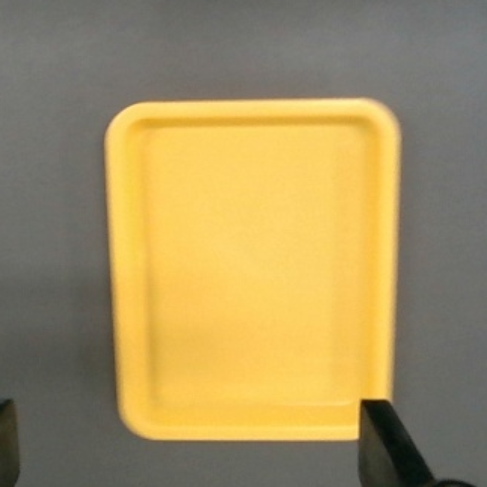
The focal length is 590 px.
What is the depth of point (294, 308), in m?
0.588
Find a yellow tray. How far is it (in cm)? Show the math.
Pixel: (252, 211)
Endpoints: (252, 101), (252, 439)
Size in pixels = 439 - 101 = 338 px
Physical size ≈ 33.5 cm
Depth = focal length × physical size / size in pixels = 590 × 33.5 / 338 = 58.5 cm
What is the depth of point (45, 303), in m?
0.601
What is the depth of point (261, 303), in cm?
58.8
